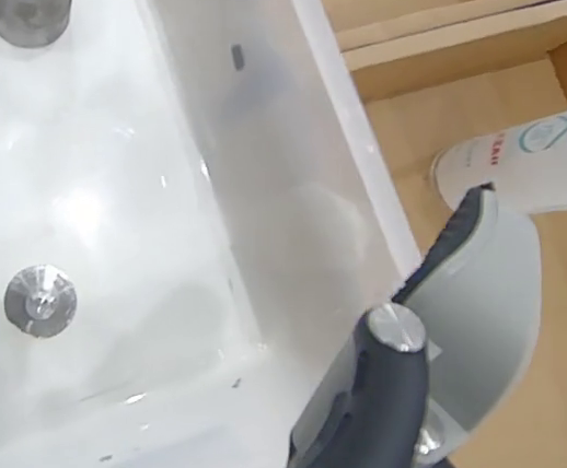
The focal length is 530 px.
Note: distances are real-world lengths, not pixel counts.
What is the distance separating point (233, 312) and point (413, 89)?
0.146 metres

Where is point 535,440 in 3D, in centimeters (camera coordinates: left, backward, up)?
(-11.9, -30.2, -10.0)

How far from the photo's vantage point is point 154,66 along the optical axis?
0.236m

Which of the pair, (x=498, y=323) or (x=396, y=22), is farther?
(x=396, y=22)

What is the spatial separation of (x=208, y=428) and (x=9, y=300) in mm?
102

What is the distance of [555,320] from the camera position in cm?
31.4

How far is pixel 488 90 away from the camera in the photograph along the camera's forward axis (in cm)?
31.1

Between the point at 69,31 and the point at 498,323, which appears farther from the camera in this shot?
the point at 69,31

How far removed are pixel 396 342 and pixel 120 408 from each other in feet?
0.535

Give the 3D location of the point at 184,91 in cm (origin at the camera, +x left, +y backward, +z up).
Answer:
(4.6, -23.8, 6.6)

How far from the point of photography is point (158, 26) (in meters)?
0.237

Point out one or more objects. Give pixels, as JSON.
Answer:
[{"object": "small metal stud", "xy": [37, 299]}]

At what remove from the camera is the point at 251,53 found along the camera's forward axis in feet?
0.618

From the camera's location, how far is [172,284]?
0.232m

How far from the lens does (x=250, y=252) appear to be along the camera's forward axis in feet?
0.789

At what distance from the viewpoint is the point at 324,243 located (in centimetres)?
19.2

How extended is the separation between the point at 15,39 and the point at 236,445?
0.203m

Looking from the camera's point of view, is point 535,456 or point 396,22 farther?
point 535,456
